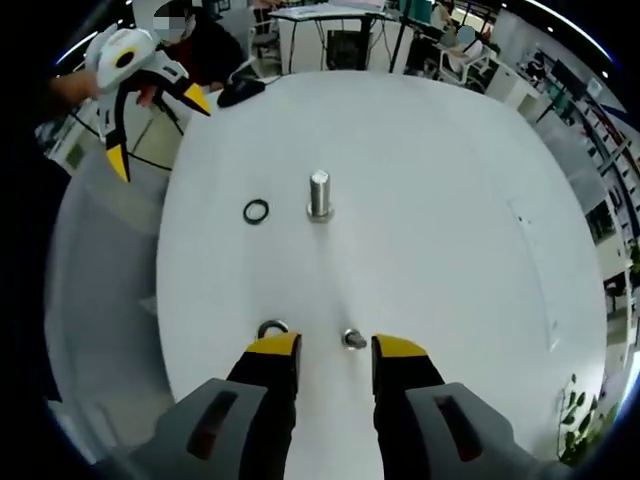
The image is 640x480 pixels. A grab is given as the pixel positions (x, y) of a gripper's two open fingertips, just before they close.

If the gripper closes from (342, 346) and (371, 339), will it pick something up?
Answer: Yes

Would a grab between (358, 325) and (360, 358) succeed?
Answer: Yes

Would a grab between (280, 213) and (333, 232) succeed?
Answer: No

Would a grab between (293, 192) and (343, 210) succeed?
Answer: Yes

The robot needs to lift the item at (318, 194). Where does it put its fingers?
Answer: [[298, 193], [342, 199]]

